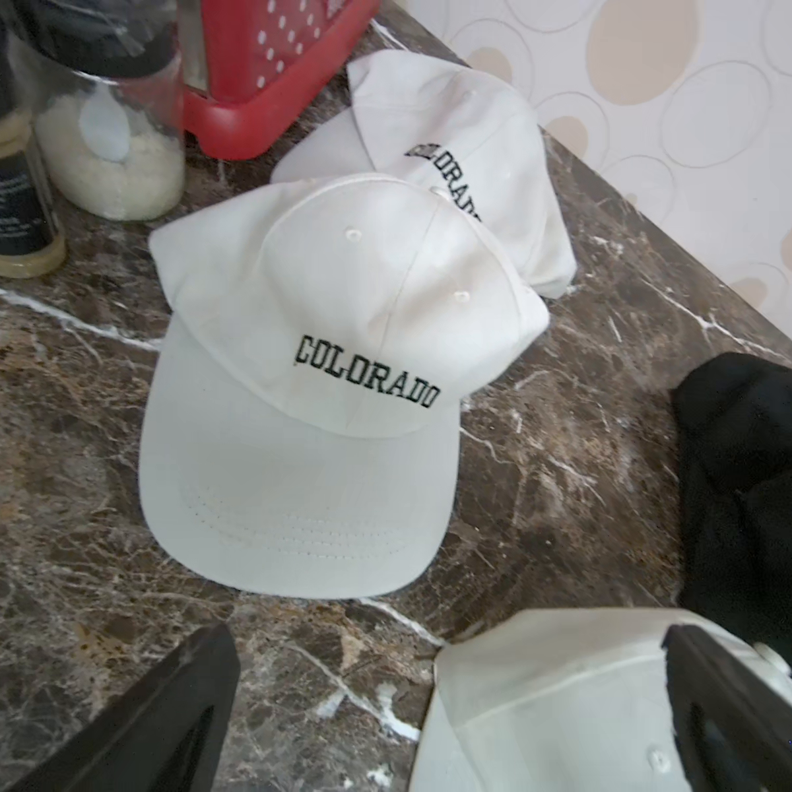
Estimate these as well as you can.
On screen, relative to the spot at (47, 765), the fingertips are higher.
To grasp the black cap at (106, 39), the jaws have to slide left.
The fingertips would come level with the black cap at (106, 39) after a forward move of 144 mm.
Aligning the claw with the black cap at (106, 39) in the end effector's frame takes 128 mm to the left and 125 mm up.
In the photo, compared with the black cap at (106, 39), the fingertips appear lower.
